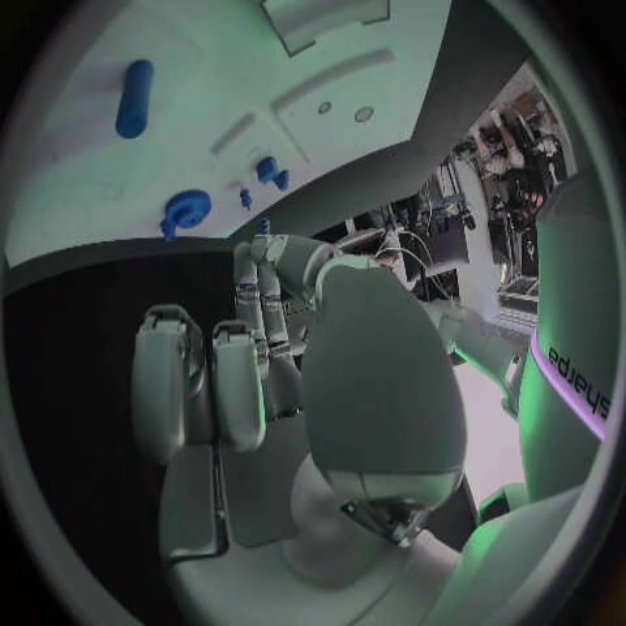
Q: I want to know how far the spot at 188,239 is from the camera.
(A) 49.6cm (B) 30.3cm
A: B
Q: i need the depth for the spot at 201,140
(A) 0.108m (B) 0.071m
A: A
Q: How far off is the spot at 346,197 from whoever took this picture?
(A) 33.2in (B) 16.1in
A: B
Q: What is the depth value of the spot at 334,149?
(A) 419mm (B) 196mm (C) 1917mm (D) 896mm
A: B
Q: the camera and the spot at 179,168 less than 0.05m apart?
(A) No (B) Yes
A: A
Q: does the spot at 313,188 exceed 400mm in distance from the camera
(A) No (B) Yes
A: A
